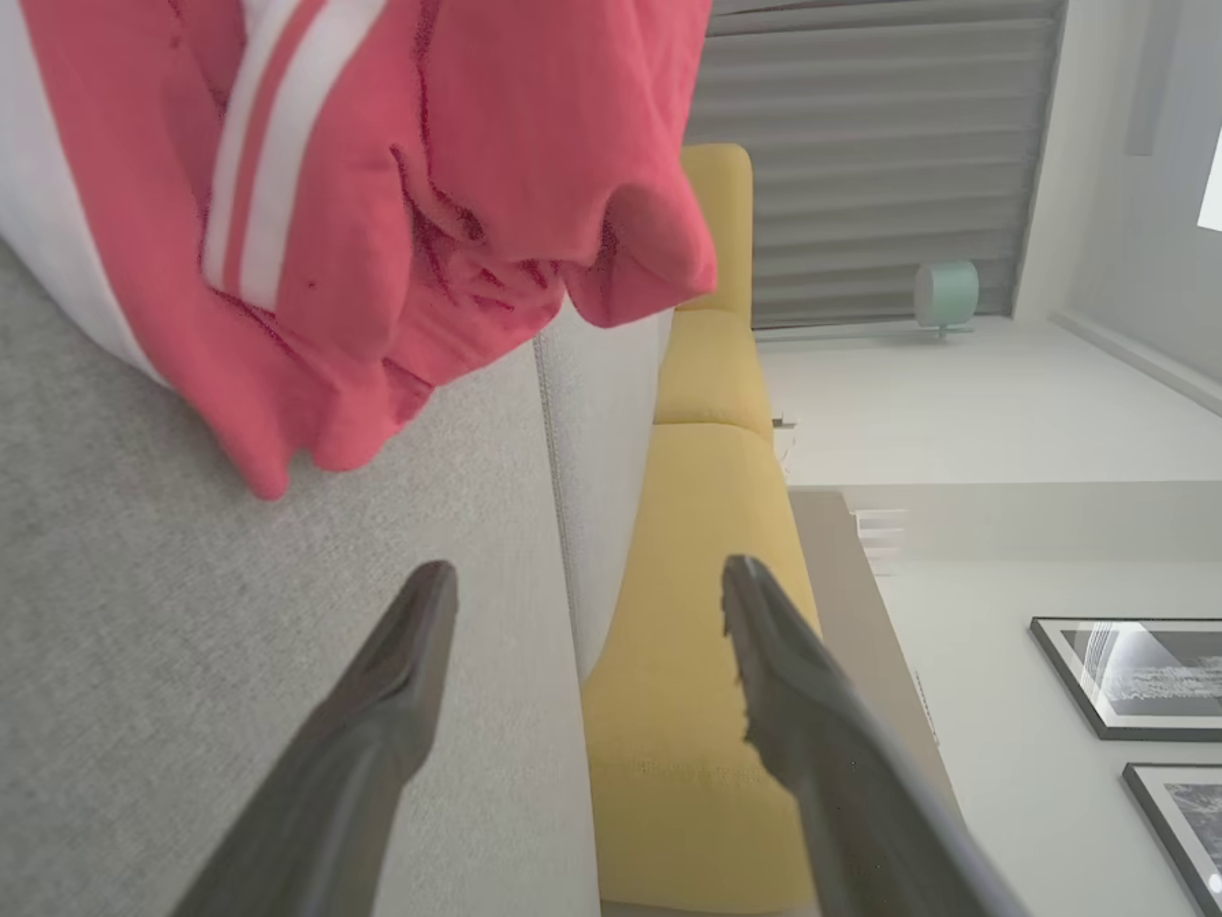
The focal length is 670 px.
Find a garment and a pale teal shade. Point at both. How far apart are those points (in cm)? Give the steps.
Garment: pixel (356, 179), depth ≈ 11.9 cm
Pale teal shade: pixel (945, 289), depth ≈ 298.1 cm
Gap in the image plane ≈ 194.2 cm
Depth gap = 298.1 - 11.9 = 286.2 cm
Total distance = √(gap in the image plane² + depth gap²) = √(194.2² + 286.2²) = 345.9 cm
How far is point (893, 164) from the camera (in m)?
3.239
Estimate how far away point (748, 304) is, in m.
2.848
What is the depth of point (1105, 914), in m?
1.128
